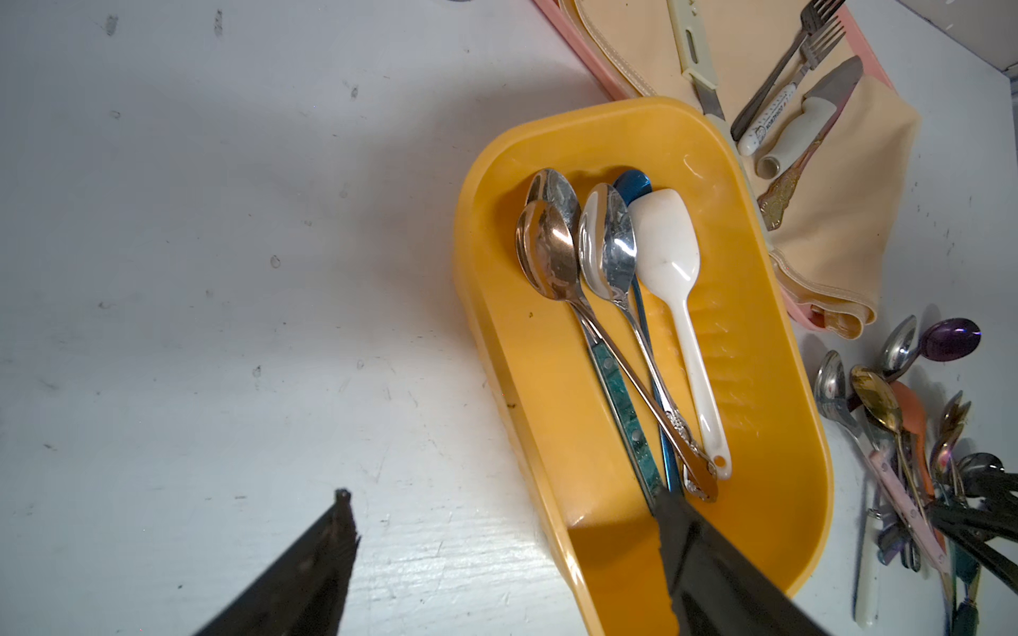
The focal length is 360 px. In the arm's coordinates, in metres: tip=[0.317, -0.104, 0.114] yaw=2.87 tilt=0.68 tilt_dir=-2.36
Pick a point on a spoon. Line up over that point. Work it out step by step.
Spoon: pixel (546, 248)
Spot straight below the gripper: (433, 432)
Offset right in the image ~ 0.052 m
Offset up in the image ~ 0.091 m
Image right, in the arm's axes = (cos(yaw), sin(yaw)) = (cos(2.87), sin(2.87)) = (-0.963, 0.268)
Image up, in the arm's axes = (-sin(yaw), cos(yaw)) = (-0.268, -0.963)
Move = offset right * image right + offset up * image up = 0.052 * (-0.963, 0.268) + 0.091 * (-0.268, -0.963) = (-0.074, -0.074) m
New position = tip + move = (0.317, -0.104) + (-0.074, -0.074) = (0.243, -0.178) m
Distance to move = sqrt((-0.074)**2 + (-0.074)**2) = 0.105 m
Lined up before moving (within 0.02 m)? 0.105 >= 0.02, so no
